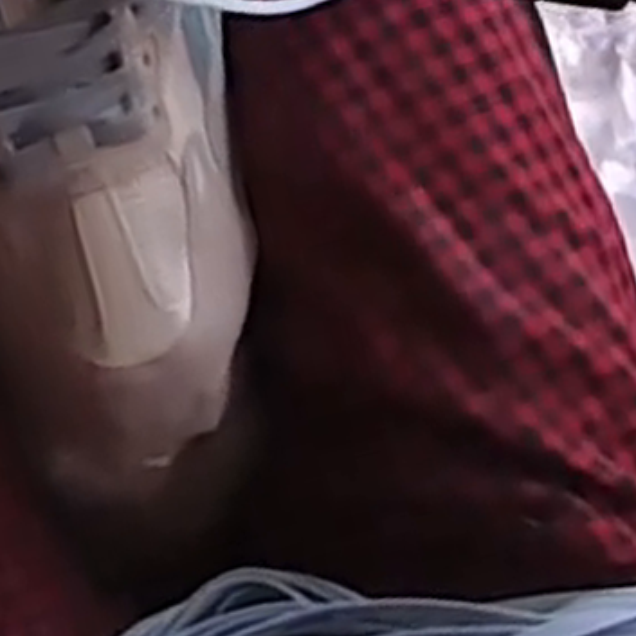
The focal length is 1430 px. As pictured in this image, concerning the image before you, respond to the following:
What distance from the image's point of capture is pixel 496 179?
1.460 feet

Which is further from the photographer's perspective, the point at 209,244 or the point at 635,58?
the point at 635,58

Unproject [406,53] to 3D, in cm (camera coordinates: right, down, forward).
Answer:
(2.7, -8.1, 44.5)

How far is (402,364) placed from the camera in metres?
0.437

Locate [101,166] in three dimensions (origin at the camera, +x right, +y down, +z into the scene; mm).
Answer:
(-64, -45, 425)

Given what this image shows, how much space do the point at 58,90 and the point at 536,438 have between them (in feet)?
0.573

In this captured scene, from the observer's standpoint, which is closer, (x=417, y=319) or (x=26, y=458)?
(x=417, y=319)

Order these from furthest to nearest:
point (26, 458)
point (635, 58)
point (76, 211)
point (635, 58), point (26, 458), point (76, 211)

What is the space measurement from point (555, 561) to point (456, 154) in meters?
0.127

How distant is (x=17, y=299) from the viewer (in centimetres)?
46.0

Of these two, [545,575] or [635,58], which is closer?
[545,575]

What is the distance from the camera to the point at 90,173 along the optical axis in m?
0.425

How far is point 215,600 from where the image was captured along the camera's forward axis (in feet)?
1.497

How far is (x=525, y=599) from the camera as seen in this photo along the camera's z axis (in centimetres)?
43.2

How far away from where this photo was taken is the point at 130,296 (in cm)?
43.2

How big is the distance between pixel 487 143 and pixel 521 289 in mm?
46

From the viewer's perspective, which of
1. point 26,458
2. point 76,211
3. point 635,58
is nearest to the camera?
point 76,211

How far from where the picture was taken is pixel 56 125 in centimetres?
42.1

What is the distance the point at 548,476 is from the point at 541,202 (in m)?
0.085

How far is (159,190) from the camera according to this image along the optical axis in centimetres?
43.5

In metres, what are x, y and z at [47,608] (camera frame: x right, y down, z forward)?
(-0.087, 0.093, 0.453)

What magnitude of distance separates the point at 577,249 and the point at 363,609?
0.430 feet

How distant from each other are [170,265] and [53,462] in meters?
0.094
